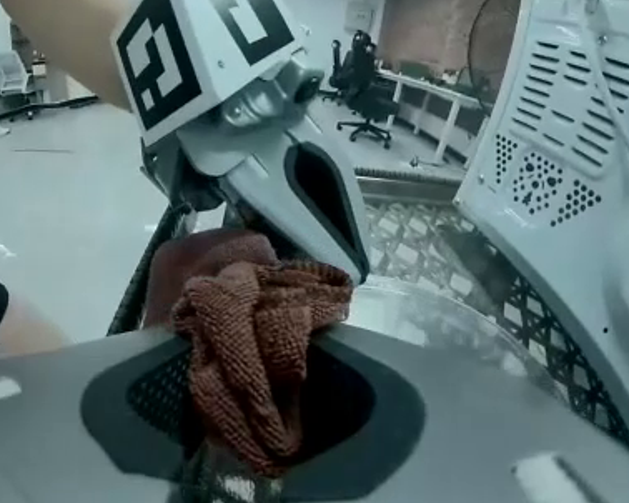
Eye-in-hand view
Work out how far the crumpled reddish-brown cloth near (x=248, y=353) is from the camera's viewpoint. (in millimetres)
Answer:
82 mm
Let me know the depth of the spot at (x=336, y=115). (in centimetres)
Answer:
326.0 cm
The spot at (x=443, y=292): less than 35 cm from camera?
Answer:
Yes
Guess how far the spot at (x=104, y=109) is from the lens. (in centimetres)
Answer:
194.4 cm
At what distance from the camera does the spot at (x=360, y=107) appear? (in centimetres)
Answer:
249.3 cm
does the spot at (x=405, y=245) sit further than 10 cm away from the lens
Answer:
Yes
